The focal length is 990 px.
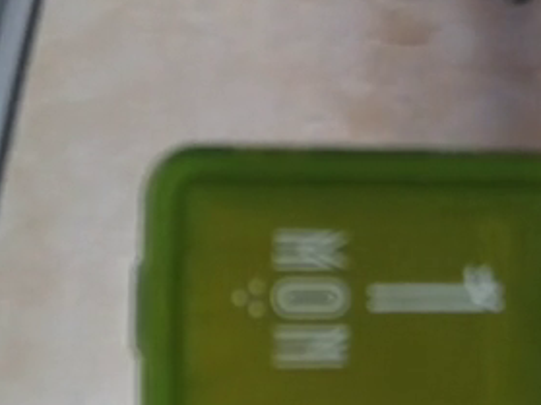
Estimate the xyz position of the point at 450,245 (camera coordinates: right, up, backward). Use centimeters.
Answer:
(1.6, -0.4, -8.6)

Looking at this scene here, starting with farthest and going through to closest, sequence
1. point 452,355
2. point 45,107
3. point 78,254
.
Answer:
point 45,107 > point 78,254 > point 452,355

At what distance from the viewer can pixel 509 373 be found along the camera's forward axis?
0.278ft

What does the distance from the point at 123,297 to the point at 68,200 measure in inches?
1.68

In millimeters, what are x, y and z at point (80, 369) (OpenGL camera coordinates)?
(-58, -51, -303)

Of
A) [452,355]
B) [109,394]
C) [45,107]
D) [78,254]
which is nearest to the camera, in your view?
[452,355]

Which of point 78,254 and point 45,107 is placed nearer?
point 78,254

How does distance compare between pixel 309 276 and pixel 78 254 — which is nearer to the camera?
pixel 309 276

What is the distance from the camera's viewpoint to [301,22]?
1.134 ft

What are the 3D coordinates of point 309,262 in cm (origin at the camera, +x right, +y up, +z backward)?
(0.3, -0.5, -8.5)

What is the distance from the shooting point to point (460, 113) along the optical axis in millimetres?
316

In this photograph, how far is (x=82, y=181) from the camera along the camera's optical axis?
334 millimetres

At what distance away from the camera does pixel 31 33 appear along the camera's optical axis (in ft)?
1.216

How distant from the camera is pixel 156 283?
0.086m

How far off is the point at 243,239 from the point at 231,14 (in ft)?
0.912

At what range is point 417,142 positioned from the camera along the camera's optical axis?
1.029 ft

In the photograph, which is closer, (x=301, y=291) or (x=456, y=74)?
(x=301, y=291)

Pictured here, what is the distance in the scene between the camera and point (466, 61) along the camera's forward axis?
32.4cm

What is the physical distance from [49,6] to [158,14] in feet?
0.152

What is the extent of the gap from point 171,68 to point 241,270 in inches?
10.65

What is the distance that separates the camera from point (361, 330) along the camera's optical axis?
0.084 meters

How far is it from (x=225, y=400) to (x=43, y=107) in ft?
0.933
